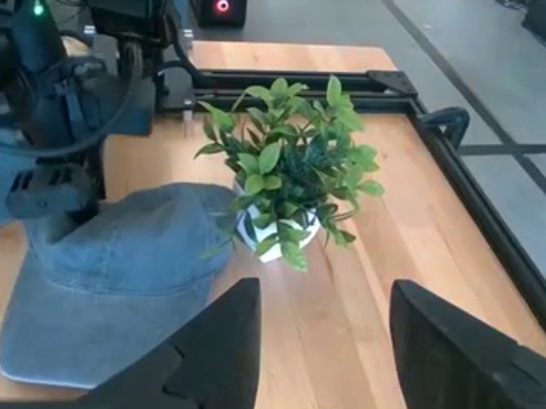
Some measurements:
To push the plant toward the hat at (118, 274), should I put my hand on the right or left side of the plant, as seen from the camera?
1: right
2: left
1: right

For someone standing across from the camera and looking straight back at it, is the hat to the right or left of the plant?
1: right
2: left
1: right

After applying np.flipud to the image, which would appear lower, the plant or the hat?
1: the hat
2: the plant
2: the plant

